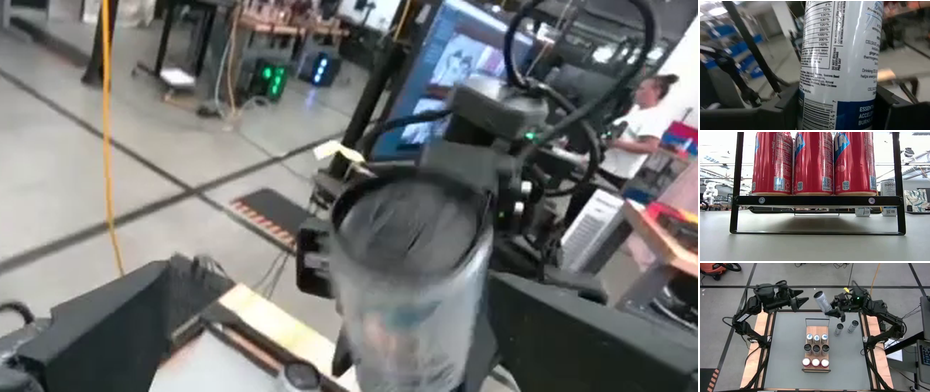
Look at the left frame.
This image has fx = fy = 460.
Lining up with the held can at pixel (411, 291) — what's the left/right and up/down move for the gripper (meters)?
right: 0.031, then down: 0.021
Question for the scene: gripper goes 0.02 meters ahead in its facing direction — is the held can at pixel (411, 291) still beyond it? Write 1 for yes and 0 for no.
1
